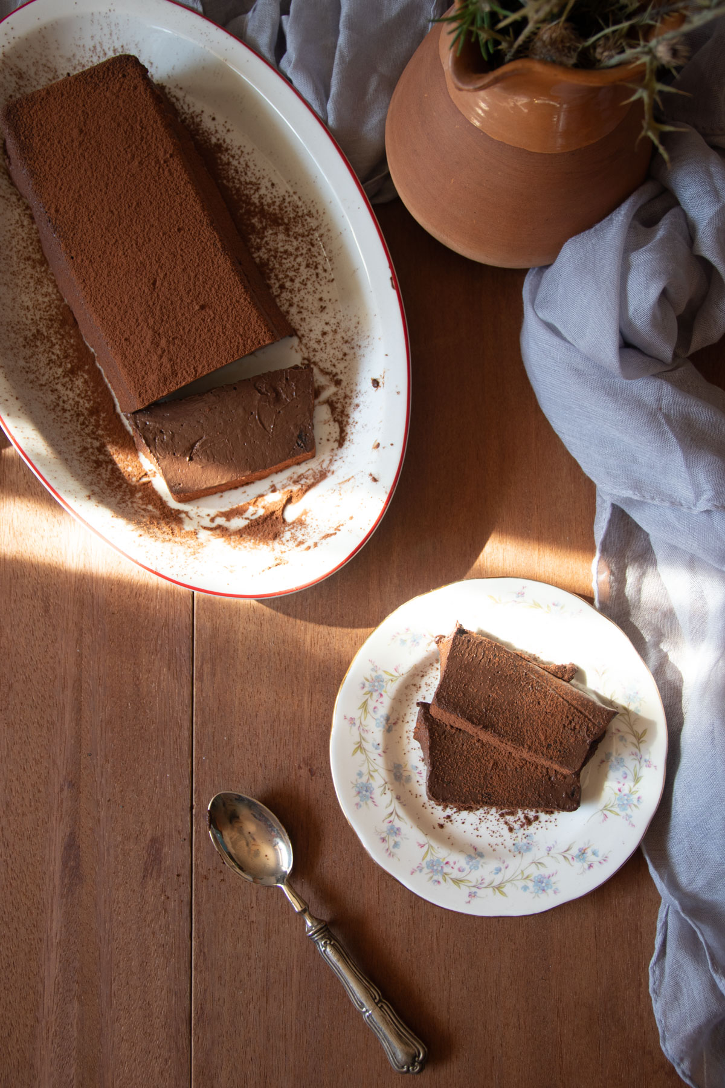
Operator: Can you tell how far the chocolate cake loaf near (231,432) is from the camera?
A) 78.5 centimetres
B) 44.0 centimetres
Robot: B
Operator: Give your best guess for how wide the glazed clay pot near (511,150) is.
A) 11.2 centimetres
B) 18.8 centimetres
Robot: A
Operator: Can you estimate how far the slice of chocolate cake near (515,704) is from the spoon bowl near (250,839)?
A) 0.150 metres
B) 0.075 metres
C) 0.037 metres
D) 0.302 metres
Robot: A
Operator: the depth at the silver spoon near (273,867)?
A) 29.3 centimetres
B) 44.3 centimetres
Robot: B
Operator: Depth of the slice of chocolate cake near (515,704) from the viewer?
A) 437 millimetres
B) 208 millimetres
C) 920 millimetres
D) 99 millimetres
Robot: A
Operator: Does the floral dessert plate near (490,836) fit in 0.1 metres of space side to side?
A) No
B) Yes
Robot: A
